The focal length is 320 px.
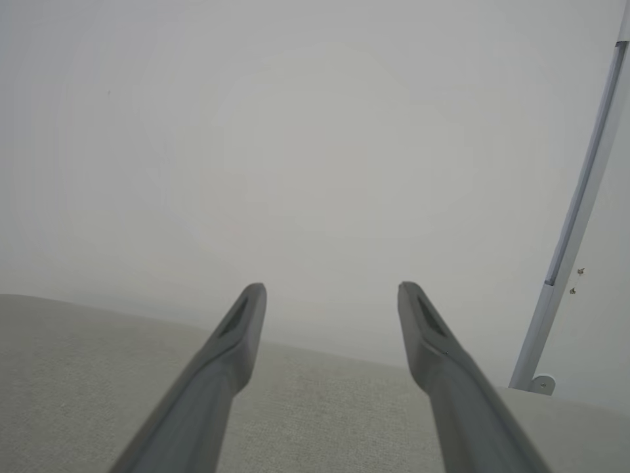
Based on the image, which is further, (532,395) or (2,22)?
(2,22)

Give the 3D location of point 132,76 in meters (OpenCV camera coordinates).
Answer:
(-0.309, -0.272, 0.552)

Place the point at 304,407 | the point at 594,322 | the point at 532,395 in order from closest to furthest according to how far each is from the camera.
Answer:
the point at 304,407
the point at 532,395
the point at 594,322

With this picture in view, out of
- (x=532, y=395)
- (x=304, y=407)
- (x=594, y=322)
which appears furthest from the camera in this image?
(x=594, y=322)

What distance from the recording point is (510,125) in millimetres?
463

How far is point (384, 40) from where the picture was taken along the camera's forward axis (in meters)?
0.467

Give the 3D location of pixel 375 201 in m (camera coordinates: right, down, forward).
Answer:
(0.100, -0.058, 0.531)

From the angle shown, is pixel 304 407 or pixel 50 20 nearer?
pixel 304 407

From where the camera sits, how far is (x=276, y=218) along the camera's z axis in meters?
0.571

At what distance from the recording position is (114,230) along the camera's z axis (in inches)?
25.09

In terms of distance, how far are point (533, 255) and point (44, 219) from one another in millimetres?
914

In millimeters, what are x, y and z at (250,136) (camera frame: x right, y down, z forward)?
(-106, -166, 541)

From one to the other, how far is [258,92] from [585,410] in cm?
65.0

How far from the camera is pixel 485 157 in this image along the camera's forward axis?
0.482m

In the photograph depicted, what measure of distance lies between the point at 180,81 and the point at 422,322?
588mm

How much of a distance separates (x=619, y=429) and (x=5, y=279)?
3.723 feet

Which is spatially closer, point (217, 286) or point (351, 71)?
point (351, 71)

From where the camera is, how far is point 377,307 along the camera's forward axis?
1.912 ft

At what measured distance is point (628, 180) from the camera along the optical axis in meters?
0.477

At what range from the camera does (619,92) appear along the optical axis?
44.6cm

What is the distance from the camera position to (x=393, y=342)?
59.3 cm

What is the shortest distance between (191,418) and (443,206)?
0.510 m

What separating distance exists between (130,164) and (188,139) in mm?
125
